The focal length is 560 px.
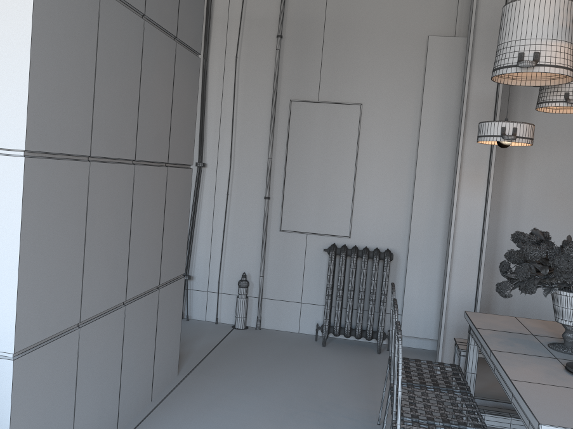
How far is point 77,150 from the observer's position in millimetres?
2579

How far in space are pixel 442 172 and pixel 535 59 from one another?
248 centimetres

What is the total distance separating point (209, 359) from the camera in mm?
4747

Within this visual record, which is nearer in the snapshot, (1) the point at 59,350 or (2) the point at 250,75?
(1) the point at 59,350

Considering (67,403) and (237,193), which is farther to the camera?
(237,193)

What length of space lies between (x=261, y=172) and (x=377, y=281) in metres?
1.59

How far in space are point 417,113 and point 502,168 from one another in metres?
0.95

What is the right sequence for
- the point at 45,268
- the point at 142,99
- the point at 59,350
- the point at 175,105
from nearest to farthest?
1. the point at 45,268
2. the point at 59,350
3. the point at 142,99
4. the point at 175,105

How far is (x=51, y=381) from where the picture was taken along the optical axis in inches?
101

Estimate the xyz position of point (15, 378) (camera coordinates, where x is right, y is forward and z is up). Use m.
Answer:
(-1.10, 2.29, -0.67)

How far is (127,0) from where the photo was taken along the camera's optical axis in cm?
292

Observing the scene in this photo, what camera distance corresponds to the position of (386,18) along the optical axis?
17.9 ft

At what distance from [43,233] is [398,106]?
3.93 m

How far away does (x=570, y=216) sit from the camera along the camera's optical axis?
5127mm

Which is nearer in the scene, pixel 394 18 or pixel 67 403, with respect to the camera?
pixel 67 403

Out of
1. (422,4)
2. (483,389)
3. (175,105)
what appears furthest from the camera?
(422,4)

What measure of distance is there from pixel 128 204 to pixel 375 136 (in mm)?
3036

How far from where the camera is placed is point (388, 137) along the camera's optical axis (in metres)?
5.52

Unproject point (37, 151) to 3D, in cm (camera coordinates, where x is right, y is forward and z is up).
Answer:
(-102, 228, 26)

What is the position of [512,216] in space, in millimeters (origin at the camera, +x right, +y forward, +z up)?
(2079, 5209, -17)

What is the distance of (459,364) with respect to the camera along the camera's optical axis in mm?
4003

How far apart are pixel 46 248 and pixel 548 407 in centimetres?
214

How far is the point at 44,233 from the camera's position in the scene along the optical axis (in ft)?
7.84
